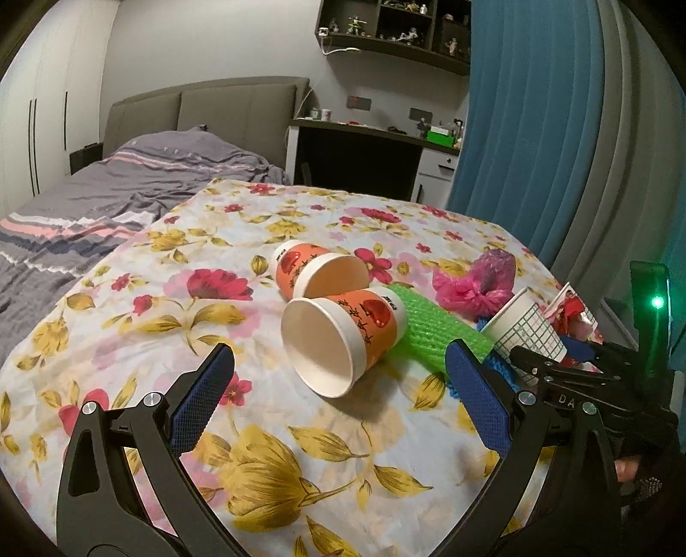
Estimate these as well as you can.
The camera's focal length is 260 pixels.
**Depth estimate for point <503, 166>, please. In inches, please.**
32.9 inches, roughly.

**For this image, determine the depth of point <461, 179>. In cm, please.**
It's 119.7 centimeters away.

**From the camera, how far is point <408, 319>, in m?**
Approximately 0.224 meters.

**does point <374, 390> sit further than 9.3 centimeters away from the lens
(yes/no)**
Yes.

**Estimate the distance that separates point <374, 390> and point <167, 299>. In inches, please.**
I'd say 8.4 inches.

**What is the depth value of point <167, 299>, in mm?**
It's about 224 millimeters away.

